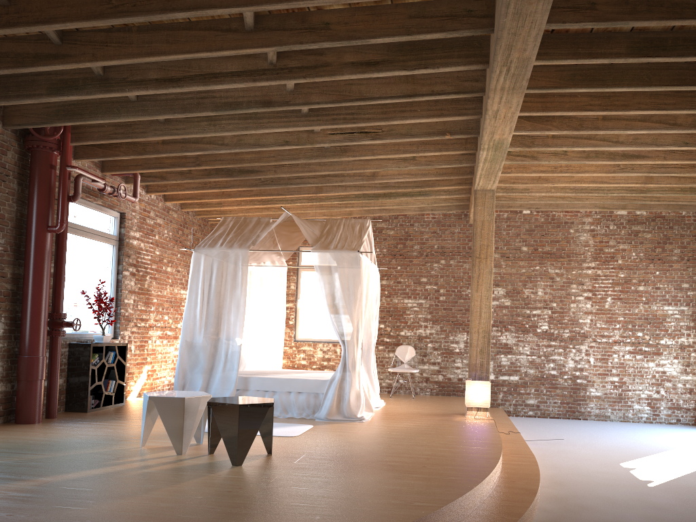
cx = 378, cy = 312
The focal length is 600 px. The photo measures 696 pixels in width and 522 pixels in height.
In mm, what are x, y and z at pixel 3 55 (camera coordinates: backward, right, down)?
(-4929, -3091, -2117)

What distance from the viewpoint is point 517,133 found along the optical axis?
676 centimetres

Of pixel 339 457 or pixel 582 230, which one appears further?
pixel 582 230

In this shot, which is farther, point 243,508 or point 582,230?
point 582,230

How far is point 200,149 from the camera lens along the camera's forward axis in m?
7.17

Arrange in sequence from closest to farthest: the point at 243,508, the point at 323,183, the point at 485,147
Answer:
the point at 243,508, the point at 485,147, the point at 323,183

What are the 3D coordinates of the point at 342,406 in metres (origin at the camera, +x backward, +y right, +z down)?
(-7.36, -0.43, 1.15)

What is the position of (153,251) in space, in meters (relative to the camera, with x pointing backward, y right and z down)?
(-9.40, -3.52, -0.97)

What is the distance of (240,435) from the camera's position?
15.6 ft

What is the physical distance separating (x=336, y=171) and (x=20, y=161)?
3706 millimetres

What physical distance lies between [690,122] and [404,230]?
17.8ft

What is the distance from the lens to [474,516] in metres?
4.15

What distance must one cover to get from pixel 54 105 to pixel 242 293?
2.89 metres

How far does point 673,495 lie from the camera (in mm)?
5502

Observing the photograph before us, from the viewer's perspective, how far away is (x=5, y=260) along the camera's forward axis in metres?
6.29

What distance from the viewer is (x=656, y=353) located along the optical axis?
410 inches

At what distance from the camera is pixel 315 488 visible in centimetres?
414

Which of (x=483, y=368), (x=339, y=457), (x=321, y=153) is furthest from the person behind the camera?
(x=483, y=368)

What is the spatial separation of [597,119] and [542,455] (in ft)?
12.8

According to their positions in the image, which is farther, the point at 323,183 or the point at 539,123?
the point at 323,183

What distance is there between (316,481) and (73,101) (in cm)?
467

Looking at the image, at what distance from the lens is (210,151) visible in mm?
7154

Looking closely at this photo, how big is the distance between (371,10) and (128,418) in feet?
16.9
